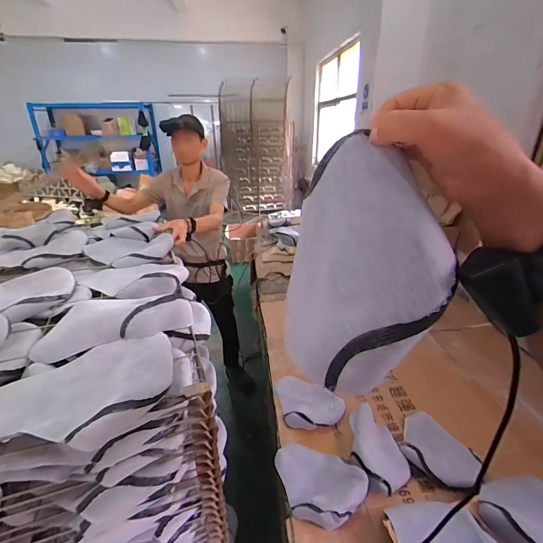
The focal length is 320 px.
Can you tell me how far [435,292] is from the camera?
9.28 inches

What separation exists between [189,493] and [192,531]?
8.5cm

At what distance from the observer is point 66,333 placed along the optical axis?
60.1 cm

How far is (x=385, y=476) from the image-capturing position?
2.901 ft

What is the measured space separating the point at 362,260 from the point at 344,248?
0.018m

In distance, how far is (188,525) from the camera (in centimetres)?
64.1

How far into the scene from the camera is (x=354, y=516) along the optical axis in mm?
829

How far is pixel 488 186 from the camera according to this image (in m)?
0.237

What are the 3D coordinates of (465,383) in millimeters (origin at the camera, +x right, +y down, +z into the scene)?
(726, 420, 1212)

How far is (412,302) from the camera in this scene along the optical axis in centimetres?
23.8

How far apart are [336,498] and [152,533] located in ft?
1.517

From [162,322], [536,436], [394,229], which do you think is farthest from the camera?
[536,436]

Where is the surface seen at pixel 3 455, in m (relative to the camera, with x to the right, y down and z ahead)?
(-0.370, 0.255, 0.448)

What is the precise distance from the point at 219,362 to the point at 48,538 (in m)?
1.770

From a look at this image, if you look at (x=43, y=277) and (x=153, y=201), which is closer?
(x=43, y=277)

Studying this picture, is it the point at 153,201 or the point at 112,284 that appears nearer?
the point at 112,284

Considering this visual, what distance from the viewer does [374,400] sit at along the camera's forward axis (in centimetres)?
119.2

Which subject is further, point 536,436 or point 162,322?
point 536,436

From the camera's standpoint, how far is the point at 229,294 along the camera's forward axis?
1875 mm

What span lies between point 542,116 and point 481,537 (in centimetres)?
183.2

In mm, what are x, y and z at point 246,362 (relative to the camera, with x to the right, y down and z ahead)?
(-192, 691, 2457)

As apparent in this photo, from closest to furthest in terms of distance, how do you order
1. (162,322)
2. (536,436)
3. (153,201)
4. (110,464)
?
(110,464) < (162,322) < (536,436) < (153,201)

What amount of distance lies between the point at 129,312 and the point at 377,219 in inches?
19.61
